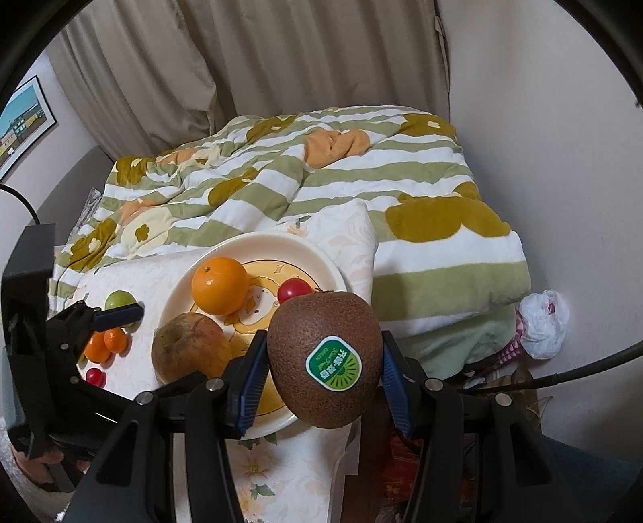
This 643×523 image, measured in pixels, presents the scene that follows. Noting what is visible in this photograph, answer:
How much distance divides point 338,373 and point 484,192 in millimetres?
947

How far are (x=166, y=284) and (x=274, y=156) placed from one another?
615 millimetres

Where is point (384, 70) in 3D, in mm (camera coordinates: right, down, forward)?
(302, -992, 857)

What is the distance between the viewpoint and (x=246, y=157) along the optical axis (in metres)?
0.797

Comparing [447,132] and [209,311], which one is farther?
[447,132]

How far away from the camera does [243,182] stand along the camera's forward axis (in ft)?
2.176

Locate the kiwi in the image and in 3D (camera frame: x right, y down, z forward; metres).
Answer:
[326, 358], at (0.001, 0.030, 0.087)

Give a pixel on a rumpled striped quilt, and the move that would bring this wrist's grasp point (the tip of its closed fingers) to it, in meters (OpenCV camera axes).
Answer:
[402, 193], offset (0.179, -0.219, 0.381)

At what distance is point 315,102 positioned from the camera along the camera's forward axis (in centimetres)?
105.1

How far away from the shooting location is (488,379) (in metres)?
0.637

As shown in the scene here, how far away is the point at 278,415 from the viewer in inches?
6.25

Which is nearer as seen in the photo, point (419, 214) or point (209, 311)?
point (209, 311)

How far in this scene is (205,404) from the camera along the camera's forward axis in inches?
2.47

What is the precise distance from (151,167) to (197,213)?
1.686 feet

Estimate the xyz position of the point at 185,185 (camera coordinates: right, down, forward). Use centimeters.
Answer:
(-54.7, -35.7, 82.8)

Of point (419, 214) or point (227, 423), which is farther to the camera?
point (419, 214)

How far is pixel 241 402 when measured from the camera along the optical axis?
0.069m

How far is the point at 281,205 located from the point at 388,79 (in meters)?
0.947

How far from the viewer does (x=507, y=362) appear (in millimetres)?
548
